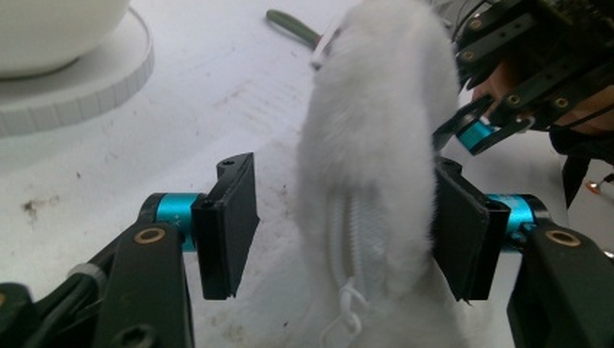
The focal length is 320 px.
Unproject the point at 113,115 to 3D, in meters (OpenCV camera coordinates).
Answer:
(-0.112, -0.034, 0.180)

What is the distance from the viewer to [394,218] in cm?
9.6

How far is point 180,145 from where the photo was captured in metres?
0.180

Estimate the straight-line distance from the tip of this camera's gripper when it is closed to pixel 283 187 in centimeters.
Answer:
7.3

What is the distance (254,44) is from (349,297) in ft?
0.845

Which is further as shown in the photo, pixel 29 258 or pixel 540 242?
pixel 29 258

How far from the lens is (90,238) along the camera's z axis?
13.2cm

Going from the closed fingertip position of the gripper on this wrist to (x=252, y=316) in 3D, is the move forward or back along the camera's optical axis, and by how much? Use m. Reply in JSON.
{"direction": "forward", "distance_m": 0.018}

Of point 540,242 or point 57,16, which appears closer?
point 540,242

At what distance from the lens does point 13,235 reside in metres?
0.124

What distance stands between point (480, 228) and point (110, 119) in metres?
0.189

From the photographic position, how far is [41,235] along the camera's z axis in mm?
127

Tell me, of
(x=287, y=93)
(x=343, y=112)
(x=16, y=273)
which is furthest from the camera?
(x=287, y=93)

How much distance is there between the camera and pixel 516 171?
0.910ft

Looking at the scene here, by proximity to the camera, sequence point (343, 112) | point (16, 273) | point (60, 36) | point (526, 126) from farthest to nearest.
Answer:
point (526, 126) > point (60, 36) > point (16, 273) > point (343, 112)

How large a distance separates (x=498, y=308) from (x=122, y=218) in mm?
203

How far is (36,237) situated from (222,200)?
0.332 feet

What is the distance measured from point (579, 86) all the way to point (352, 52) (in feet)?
0.474

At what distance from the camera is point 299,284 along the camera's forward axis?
0.481 feet

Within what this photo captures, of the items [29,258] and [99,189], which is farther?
[99,189]

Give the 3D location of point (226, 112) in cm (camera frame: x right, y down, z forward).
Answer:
(-5.4, -4.1, 21.1)

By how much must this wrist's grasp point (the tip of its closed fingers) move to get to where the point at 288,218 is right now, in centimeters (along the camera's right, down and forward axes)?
(-2.0, 1.6, 5.7)

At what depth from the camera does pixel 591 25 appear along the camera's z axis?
162mm

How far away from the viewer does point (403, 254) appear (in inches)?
3.39

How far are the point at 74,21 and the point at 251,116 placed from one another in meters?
0.105

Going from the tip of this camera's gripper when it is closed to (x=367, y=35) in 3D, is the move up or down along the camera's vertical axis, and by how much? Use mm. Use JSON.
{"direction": "up", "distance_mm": 51}

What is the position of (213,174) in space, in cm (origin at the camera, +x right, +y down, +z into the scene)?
(-5.2, 0.0, 17.4)
